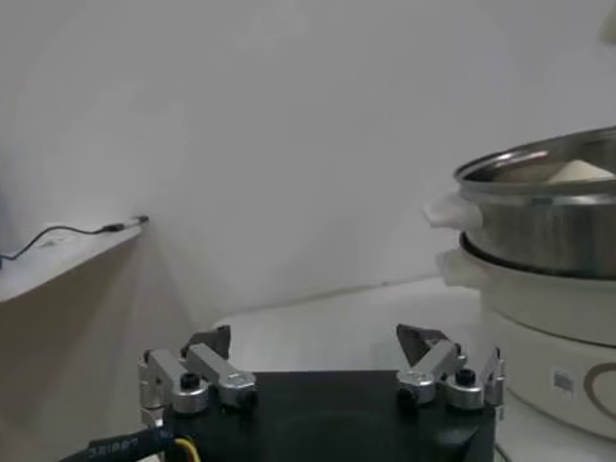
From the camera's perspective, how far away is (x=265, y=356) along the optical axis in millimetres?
609

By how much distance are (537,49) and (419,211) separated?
0.31 m

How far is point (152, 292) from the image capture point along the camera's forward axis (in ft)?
2.64

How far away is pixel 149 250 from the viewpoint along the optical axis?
0.78 m

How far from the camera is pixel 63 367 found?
847 millimetres

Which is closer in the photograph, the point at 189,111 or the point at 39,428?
the point at 189,111

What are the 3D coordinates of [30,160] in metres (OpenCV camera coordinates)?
(-0.516, -0.130, 0.750)

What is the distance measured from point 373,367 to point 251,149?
42.4cm

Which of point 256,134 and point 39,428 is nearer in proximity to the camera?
point 256,134

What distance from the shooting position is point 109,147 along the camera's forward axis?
2.432ft

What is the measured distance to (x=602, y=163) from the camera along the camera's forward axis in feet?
1.64

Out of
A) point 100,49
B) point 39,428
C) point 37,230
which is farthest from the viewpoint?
point 39,428

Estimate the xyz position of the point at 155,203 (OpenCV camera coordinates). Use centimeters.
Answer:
(-28.3, -5.0, 76.3)

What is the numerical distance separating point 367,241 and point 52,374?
2.352 feet

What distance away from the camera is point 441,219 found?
15.71 inches

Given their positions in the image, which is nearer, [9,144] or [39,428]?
[9,144]

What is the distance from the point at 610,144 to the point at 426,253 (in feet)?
1.11

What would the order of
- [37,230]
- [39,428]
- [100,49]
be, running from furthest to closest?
1. [39,428]
2. [37,230]
3. [100,49]

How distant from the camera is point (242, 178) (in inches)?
29.52

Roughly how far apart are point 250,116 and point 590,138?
494mm

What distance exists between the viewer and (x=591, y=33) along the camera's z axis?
67.0cm

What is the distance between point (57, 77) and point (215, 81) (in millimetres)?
283

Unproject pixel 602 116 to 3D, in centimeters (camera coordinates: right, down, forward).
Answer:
(47.9, -18.5, 69.7)
